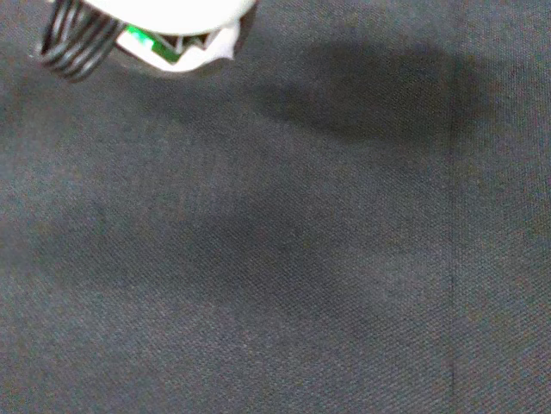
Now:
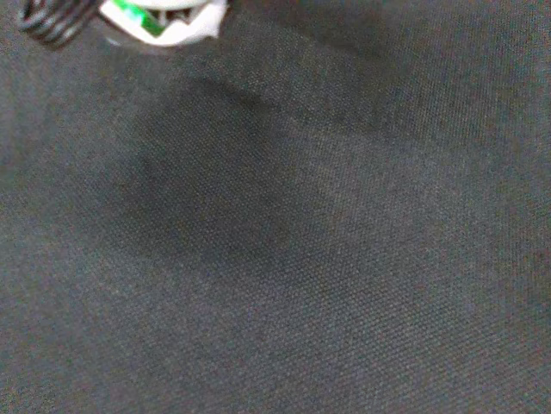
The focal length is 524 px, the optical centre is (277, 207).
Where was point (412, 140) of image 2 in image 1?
[327, 164]
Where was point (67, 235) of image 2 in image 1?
[33, 279]
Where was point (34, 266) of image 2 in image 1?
[7, 308]
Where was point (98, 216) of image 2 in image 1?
[58, 259]
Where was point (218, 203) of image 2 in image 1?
[160, 238]
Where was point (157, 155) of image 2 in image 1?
[106, 200]
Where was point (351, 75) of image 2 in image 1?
[273, 110]
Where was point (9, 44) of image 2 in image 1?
out of view
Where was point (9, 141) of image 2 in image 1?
out of view
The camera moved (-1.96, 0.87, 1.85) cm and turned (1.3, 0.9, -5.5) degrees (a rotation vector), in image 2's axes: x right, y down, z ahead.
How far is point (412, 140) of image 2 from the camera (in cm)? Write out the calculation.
Same point in image 1: (327, 164)
Lens distortion: small
With the camera's turn undone = (327, 164) rotated by (-1.3, -0.9, 5.5) degrees = (322, 181)
Parallax in x = 322 - 412 = -90 px
Pixels from centre = 322 - 277 = 45 px
Depth = (focal length * move right - pixels from centre * move ahead) / parallax = (524 * (-1.96) - 45 * 1.85) / (-90) = (-1027.04 - 83.25) / (-90) = -1110.29 / (-90) = 12.3 cm
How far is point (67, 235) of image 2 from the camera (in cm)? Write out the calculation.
Same point in image 1: (33, 279)
Lens distortion: small
With the camera's turn undone = (33, 279) rotated by (-1.3, -0.9, 5.5) degrees = (16, 267)
Parallax in x = 16 - 67 = -51 px
Pixels from centre = 16 - 277 = -261 px
Depth = (focal length * move right - pixels from centre * move ahead) / parallax = (524 * (-1.96) - (-261) * 1.85) / (-51) = (-1027.04 - (-482.85)) / (-51) = -544.19 / (-51) = 10.7 cm
